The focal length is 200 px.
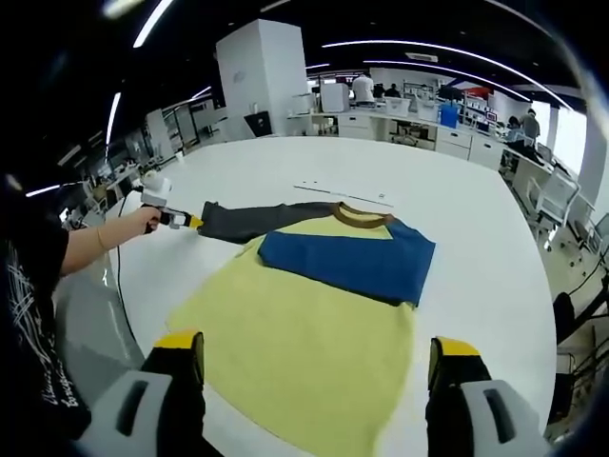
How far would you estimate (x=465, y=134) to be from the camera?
1.373 m

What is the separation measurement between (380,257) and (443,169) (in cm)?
55.5

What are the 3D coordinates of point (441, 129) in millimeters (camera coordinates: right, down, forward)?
(1299, -1186, 1498)

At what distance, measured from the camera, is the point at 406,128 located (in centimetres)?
346.3

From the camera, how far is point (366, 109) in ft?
7.339

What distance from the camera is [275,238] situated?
388mm

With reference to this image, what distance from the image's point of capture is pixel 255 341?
24.4 cm

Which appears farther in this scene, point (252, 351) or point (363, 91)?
point (363, 91)

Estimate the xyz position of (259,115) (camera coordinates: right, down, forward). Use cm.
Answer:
(-72.6, -171.1, 218.8)

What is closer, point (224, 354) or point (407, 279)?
point (224, 354)

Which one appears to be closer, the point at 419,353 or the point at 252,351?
the point at 419,353

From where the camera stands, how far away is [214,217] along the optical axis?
47.6 cm

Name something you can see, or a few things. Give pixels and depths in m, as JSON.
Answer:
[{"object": "white table", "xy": [476, 257], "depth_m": 0.299}, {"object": "yellow shirt", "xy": [304, 332], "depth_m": 0.250}]

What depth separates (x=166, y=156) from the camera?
14.246ft

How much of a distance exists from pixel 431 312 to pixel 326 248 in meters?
0.209

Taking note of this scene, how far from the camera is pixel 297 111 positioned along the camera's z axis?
2.238 meters

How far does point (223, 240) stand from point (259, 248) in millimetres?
116

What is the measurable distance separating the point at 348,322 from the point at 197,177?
0.938 meters
